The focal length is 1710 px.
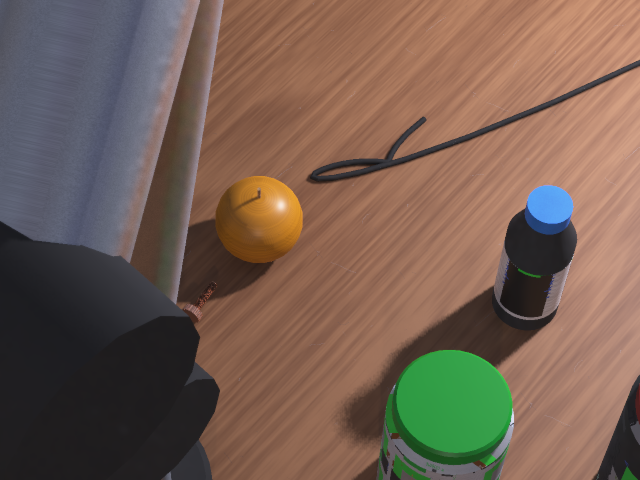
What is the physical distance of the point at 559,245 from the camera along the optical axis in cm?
112.8

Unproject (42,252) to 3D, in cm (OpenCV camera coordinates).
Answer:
(-9.6, 0.4, 59.1)

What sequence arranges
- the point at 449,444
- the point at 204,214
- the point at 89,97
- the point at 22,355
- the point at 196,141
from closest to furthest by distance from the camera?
the point at 22,355, the point at 89,97, the point at 196,141, the point at 449,444, the point at 204,214

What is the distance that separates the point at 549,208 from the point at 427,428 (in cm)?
17.9

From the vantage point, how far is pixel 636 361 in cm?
119.7

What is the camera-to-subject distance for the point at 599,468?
3.730ft

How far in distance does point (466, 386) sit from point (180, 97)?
35.2cm

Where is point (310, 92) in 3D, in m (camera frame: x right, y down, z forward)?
(-0.007, -0.113, 1.314)

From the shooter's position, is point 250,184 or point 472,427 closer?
point 472,427

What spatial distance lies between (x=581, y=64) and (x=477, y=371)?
0.376 metres

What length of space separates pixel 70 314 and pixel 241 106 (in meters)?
0.741

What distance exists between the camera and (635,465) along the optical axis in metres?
1.039

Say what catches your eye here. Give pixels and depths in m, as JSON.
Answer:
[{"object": "bolt", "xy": [199, 303], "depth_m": 1.201}, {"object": "jar", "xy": [446, 420], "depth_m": 1.032}]

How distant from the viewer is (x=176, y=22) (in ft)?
2.071

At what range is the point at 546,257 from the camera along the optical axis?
1131mm

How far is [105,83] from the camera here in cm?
61.0

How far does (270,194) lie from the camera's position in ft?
3.920

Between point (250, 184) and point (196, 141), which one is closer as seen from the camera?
point (196, 141)
